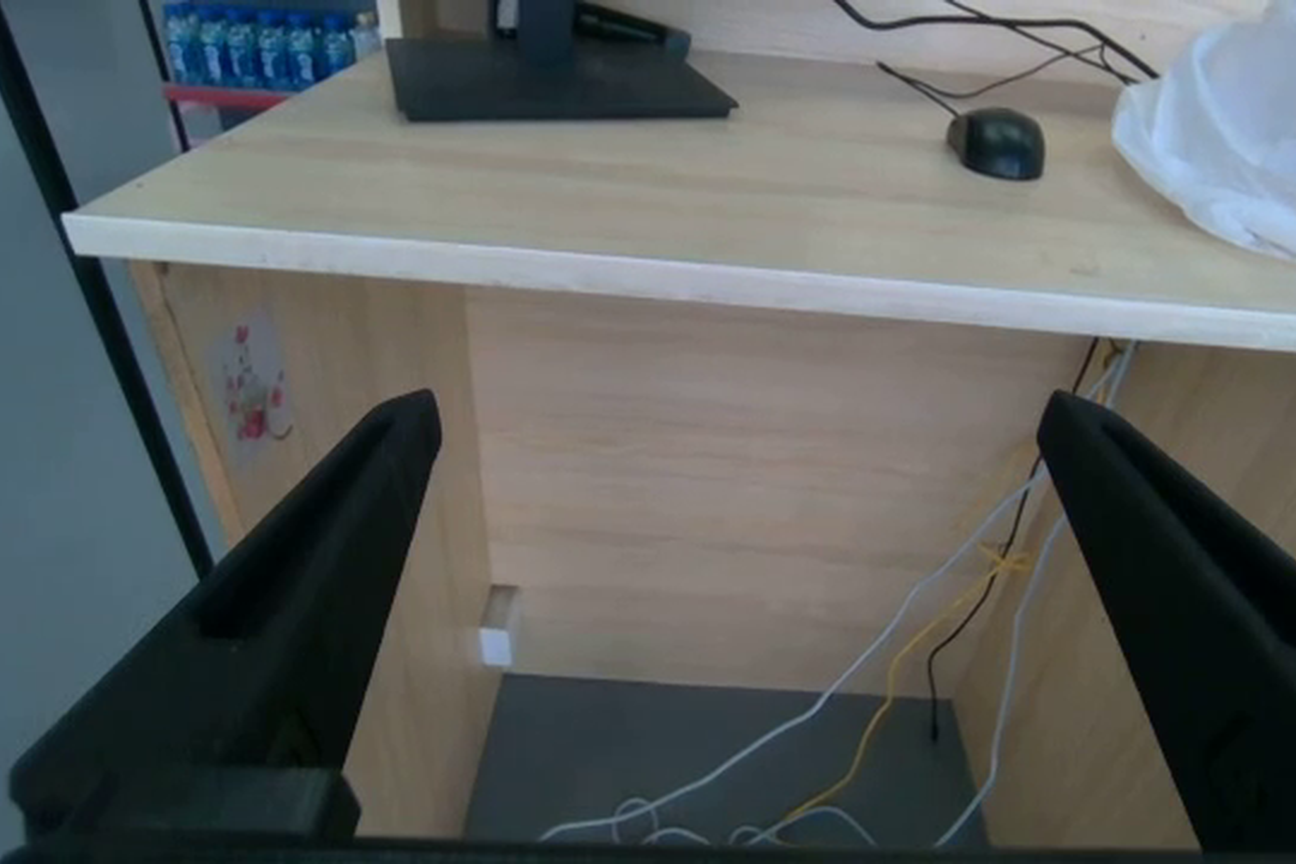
Is a left pan the correct fix for the black mouse being off-centre?
(A) yes
(B) no
B
After trading the spots of the bottle near (339, 44) and the black mouse, which way would the black mouse have moved in the picture, left or right?
(A) right
(B) left
B
Moving at the same steady speed straight from the camera, which could the gripper reach first, the bottle near (339, 44) or the black mouse?
(A) the black mouse
(B) the bottle
A
If you covered the right half of this photo with your hand, would most of the bottle near (339, 44) still be visible?
(A) yes
(B) no
A
Would a student be correct in claiming the camera is closer to the bottle near (339, 44) than to the black mouse?
(A) no
(B) yes
A
